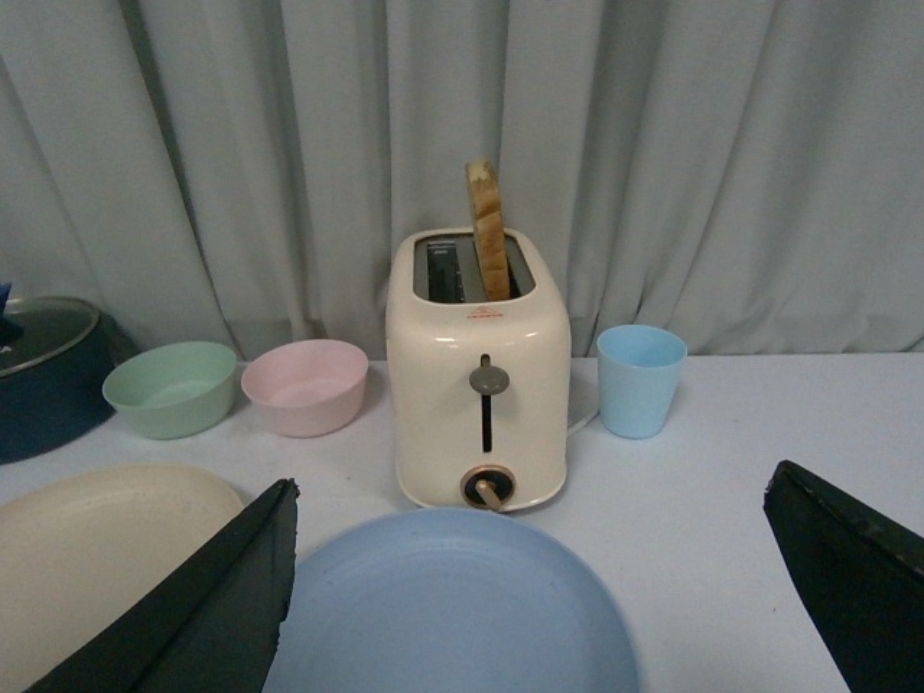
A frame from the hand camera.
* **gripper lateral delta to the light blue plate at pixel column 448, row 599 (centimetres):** 1.8 left
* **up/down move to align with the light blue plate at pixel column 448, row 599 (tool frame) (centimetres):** 26.0 down
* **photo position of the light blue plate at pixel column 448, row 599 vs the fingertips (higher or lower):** lower
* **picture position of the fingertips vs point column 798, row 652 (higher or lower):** higher
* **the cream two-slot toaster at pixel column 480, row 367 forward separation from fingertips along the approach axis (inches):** 9.2
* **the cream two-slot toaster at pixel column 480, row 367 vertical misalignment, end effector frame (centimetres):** 11.9 down
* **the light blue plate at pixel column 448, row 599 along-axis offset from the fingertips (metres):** 0.170
